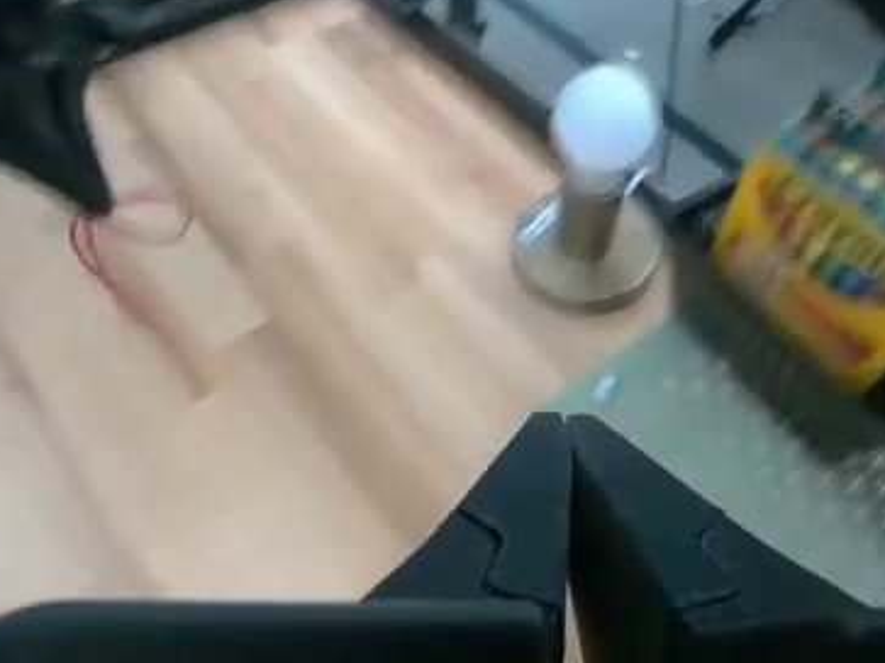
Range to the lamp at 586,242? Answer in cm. 51cm
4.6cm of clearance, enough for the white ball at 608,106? no
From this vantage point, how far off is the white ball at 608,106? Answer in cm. 43cm
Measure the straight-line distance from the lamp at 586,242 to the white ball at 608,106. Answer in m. 0.11m
